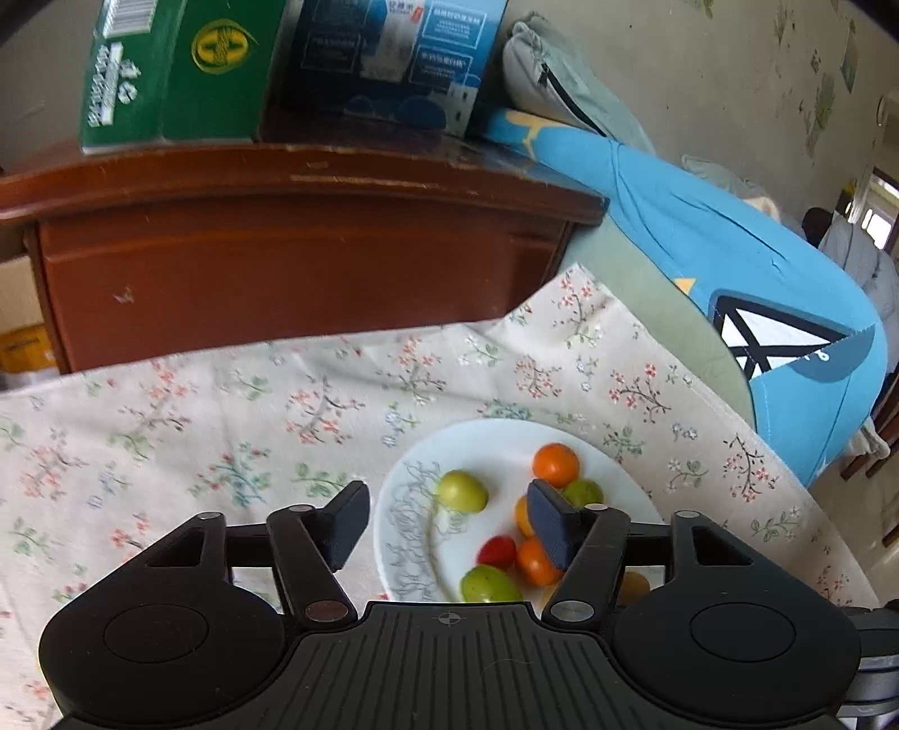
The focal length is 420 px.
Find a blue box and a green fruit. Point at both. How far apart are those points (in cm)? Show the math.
Blue box: at (394, 56), depth ≈ 36.7 cm
Green fruit: at (462, 492), depth ≈ 24.5 cm
Offset in the image plane ≈ 44.7 cm
Depth offset = 36.7 - 24.5 = 12.2 cm
Distance = √(offset in the image plane² + depth offset²) = √(44.7² + 12.2²) = 46.3 cm
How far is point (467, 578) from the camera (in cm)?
19.7
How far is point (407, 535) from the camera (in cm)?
22.1
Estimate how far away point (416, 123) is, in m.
0.424
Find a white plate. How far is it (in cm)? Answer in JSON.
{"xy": [506, 444], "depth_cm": 30.0}
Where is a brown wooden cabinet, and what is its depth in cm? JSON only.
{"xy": [281, 253], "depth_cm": 25.8}
